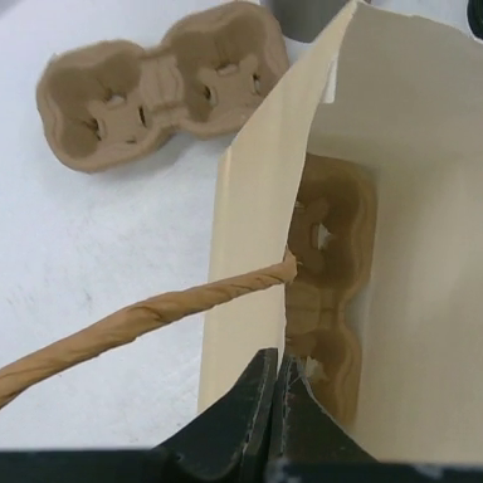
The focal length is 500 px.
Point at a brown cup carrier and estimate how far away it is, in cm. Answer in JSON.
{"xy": [112, 99], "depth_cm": 45.3}
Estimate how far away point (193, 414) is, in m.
0.448
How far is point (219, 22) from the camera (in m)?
0.407
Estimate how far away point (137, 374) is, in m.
0.454
